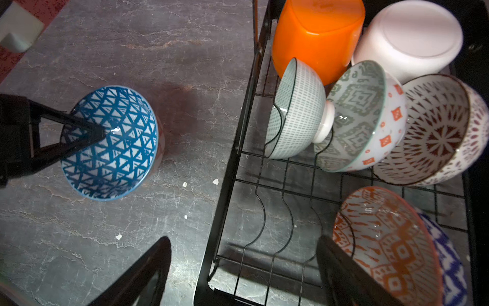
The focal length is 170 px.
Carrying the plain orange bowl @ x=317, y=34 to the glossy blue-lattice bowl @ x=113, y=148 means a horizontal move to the left in the frame.
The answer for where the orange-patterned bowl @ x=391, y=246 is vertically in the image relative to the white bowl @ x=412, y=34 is down.
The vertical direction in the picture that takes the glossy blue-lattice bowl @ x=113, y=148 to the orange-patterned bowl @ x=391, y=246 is down.
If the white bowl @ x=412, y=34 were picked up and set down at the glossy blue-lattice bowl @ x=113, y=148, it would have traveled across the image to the left.
